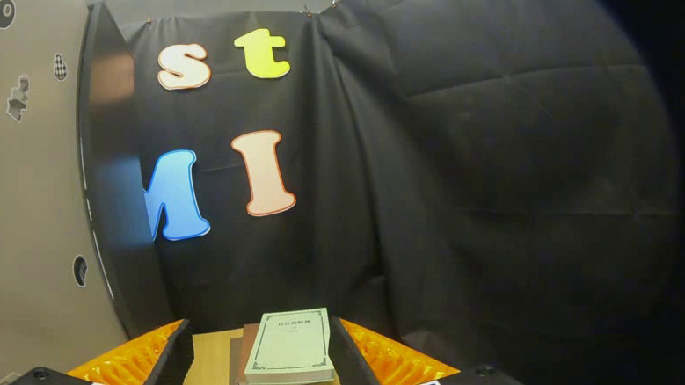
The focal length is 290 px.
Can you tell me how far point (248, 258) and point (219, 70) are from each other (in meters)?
0.677

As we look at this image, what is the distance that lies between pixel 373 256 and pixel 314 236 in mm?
188

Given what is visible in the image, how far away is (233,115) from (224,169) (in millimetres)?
191

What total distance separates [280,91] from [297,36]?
0.926 ft

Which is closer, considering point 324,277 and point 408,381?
point 408,381

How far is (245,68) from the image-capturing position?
0.794 metres

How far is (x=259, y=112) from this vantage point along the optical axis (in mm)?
797

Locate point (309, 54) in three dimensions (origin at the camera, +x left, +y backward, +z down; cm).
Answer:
(7.8, -86.7, -53.7)

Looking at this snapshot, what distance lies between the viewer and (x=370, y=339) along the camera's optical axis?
116 millimetres

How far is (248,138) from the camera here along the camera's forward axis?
0.778 meters

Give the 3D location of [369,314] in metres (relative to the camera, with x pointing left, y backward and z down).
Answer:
(-0.106, -0.797, 0.416)

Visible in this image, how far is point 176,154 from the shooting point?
69.2 centimetres

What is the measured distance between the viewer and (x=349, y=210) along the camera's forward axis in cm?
81.1

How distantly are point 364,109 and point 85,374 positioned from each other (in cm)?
86.3

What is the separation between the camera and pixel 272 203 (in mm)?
787

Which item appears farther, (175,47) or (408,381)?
(175,47)

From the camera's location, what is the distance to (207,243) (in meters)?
0.712

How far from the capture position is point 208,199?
0.722 metres

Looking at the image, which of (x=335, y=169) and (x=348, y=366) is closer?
(x=348, y=366)

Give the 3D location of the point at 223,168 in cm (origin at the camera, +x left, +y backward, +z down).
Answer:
(33.2, -74.5, -8.1)

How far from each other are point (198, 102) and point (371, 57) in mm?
553
